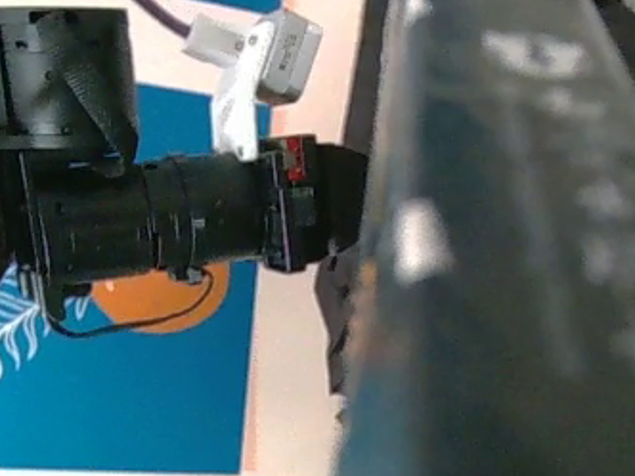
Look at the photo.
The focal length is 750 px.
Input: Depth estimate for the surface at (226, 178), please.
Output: About 37.8 centimetres.
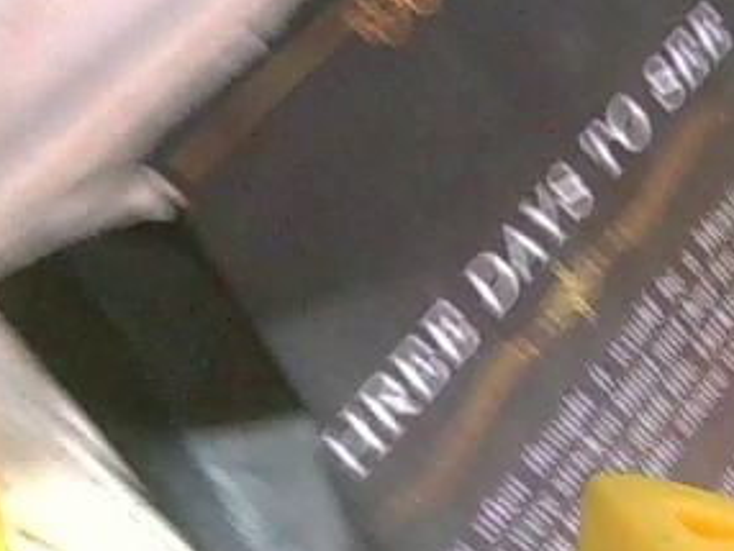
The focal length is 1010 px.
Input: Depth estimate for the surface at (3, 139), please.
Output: About 10.2 centimetres.
